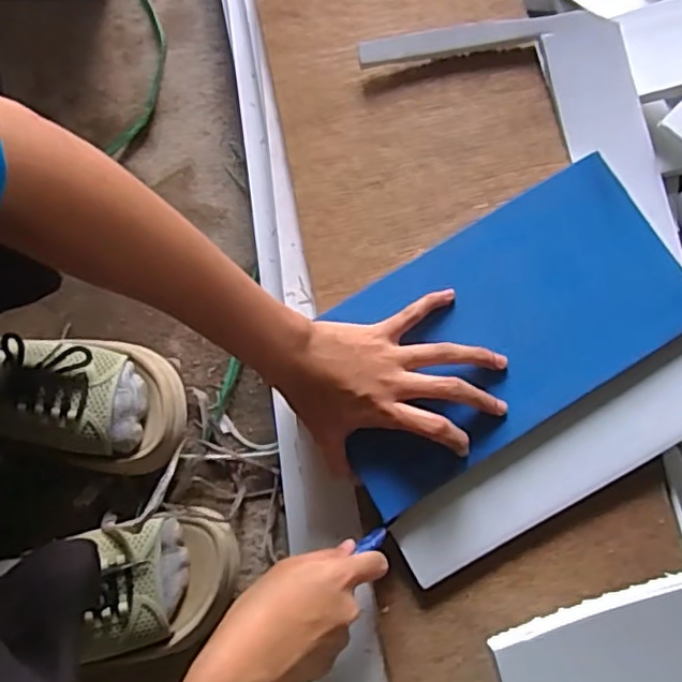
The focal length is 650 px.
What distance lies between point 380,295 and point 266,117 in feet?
0.635

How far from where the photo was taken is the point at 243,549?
55.8 cm

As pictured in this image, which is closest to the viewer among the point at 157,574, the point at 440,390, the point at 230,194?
the point at 440,390

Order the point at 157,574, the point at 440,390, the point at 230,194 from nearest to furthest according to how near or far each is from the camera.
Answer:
1. the point at 440,390
2. the point at 157,574
3. the point at 230,194

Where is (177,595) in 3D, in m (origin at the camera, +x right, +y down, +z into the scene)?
(-0.124, 0.194, 0.524)

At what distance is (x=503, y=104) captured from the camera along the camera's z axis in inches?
20.65

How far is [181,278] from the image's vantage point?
345 mm

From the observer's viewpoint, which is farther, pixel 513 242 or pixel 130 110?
pixel 130 110

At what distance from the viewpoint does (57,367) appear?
51.6cm

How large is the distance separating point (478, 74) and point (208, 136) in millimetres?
260

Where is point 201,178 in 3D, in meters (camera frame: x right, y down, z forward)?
(-0.130, -0.155, 0.616)

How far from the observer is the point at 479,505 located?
18.36 inches

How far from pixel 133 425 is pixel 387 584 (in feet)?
0.759

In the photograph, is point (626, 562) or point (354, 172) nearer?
point (626, 562)

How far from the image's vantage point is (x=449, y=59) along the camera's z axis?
0.529m

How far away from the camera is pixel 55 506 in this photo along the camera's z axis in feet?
1.869

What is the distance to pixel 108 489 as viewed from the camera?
0.578 metres

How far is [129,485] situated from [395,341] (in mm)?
276

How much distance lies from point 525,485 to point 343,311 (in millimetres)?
181

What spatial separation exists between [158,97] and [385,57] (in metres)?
0.236

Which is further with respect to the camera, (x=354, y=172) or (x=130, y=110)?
(x=130, y=110)

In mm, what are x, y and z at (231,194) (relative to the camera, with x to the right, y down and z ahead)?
(-101, -139, 610)

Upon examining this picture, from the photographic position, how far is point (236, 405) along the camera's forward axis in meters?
0.581
